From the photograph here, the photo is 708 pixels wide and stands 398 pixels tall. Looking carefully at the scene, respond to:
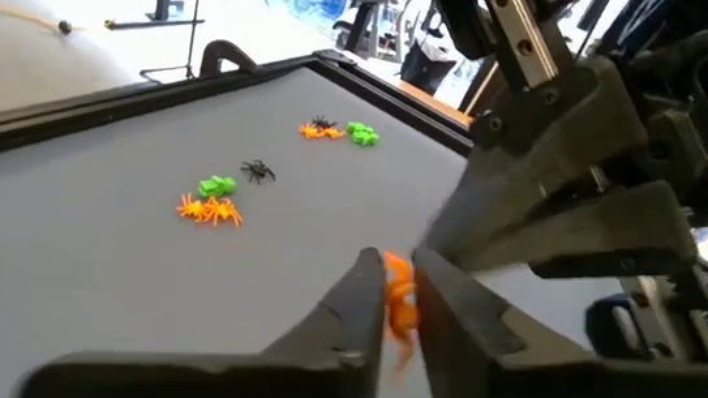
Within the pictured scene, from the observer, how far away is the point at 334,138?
1.700 ft

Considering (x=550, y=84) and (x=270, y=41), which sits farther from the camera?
(x=270, y=41)

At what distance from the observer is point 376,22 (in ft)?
7.613

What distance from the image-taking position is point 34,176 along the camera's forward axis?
0.308 meters

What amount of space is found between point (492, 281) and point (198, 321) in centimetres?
27.4

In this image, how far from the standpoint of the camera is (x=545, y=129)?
14.5 centimetres

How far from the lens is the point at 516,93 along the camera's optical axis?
17.1 centimetres

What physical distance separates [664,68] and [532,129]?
45 mm

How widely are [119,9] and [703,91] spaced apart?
10.129 ft

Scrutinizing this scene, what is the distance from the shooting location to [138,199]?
33.0 cm

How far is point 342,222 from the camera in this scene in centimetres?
39.9

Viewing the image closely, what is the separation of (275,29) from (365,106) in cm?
290.4

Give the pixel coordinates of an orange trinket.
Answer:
[398,298]

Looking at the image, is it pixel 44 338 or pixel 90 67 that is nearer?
pixel 44 338

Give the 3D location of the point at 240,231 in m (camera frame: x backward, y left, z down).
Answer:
(-0.342, 0.092, 0.026)

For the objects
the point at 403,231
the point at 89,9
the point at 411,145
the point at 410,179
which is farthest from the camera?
the point at 89,9

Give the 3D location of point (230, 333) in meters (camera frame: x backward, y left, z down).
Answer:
(-0.269, 0.080, 0.086)

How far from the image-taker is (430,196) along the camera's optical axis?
0.493 m
